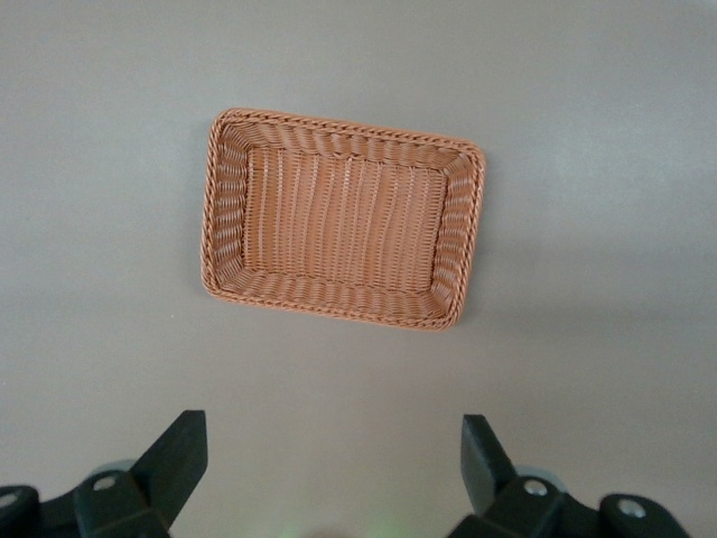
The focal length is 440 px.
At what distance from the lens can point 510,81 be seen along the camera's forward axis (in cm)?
57.2

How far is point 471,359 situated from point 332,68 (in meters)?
0.451

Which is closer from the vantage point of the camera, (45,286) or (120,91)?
(120,91)

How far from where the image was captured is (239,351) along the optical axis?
25.51 inches

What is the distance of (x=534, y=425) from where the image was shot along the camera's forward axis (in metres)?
0.654

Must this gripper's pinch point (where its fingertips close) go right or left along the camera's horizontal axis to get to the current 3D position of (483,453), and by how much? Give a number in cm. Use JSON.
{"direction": "right", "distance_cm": 4.5}

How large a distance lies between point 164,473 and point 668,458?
783 millimetres

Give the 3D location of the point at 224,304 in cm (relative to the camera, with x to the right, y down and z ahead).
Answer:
(-20.2, 4.5, 63.6)

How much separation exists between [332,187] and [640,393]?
1.791 feet

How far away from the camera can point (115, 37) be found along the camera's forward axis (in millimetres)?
576

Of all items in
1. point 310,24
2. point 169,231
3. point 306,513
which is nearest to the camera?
point 310,24

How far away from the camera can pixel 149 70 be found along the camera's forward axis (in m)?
0.582

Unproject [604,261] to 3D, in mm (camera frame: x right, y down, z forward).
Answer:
(342, -17, 610)

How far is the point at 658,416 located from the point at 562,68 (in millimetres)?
523

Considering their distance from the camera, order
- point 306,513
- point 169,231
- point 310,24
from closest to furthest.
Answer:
1. point 310,24
2. point 169,231
3. point 306,513

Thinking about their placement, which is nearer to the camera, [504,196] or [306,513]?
[504,196]

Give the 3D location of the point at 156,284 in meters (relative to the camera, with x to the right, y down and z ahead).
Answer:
(-0.302, 0.015, 0.633)

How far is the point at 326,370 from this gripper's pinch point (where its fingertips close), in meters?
0.494

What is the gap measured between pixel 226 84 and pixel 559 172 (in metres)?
0.467

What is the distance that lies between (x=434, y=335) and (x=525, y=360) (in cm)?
14.1

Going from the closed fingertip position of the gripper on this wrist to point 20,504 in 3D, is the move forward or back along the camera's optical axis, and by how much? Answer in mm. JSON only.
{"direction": "back", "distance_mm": 67}

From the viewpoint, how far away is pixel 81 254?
62.9 centimetres

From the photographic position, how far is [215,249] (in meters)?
0.570

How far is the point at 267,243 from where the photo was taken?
61.5cm

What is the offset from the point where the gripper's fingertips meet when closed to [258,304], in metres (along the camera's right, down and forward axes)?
(-0.127, -0.022, 0.411)

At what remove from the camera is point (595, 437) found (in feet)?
2.148

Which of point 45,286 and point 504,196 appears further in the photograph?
point 45,286
